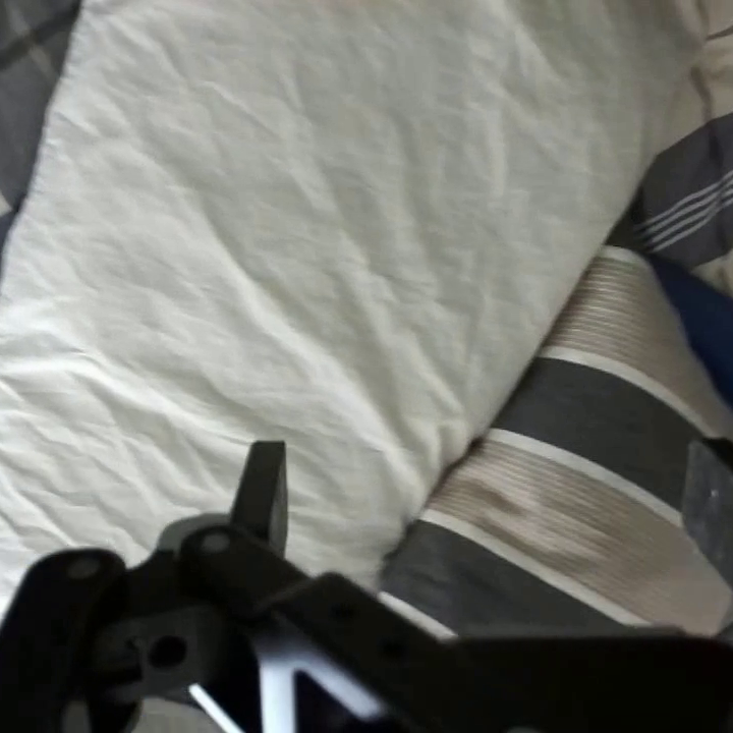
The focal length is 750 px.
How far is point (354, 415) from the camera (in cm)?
56.0
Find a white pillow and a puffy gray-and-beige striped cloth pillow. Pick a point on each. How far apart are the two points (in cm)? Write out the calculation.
White pillow: at (332, 189), depth ≈ 49.2 cm
Puffy gray-and-beige striped cloth pillow: at (550, 546), depth ≈ 56.0 cm
Offset across the image ≈ 29.9 cm
Depth offset = 56.0 − 49.2 = 6.8 cm
Distance = √(offset across the image² + depth offset²) = √(29.9² + 6.8²) = 30.7 cm
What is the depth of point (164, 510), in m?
0.547
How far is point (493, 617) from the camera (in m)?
0.551
